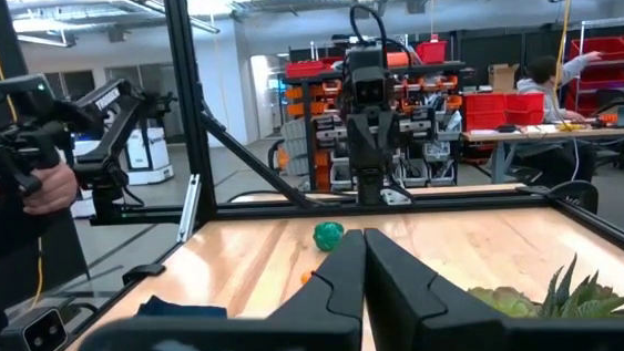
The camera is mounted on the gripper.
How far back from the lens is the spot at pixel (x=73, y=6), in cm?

440.4

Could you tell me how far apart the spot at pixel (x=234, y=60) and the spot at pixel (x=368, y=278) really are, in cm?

485.1

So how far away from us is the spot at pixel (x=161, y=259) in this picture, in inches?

23.9

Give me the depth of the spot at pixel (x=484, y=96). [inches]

80.6

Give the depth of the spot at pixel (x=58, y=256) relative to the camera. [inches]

81.6

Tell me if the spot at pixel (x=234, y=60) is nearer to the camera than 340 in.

yes

